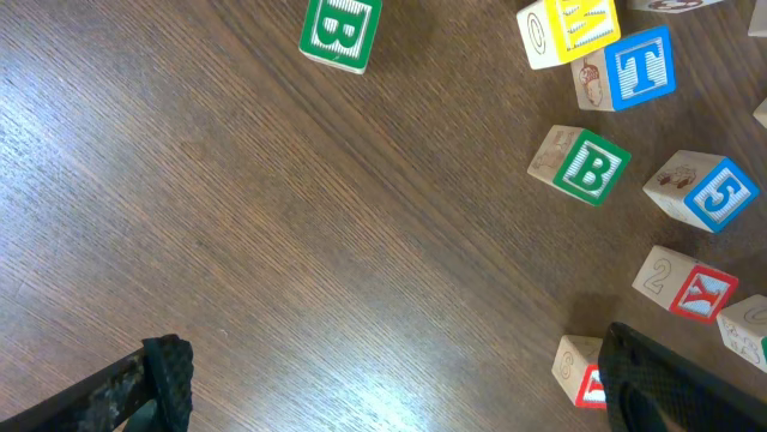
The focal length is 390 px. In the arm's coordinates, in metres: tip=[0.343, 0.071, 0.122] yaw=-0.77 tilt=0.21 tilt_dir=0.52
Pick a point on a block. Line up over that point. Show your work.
Block: pixel (701, 190)
Going straight down, the gripper lands at: (368, 216)
Offset right in the picture: about 0.170 m
Offset up in the picture: about 0.021 m
Picture right, in the arm's axes = (cos(yaw), sin(yaw)) = (cos(-0.77), sin(-0.77)) = (0.718, -0.696)
Picture up, in the arm's axes = (-sin(yaw), cos(yaw)) = (0.696, 0.718)
Move = offset right * picture right + offset up * picture up = 0.170 * (0.718, -0.696) + 0.021 * (0.696, 0.718) = (0.137, -0.103) m
Target = tip + move = (0.343, 0.071) + (0.137, -0.103) = (0.480, -0.032) m
Distance to move = sqrt(0.137^2 + (-0.103)^2) = 0.171 m
Lined up before moving (within 0.02 m)? 0.171 >= 0.02, so no
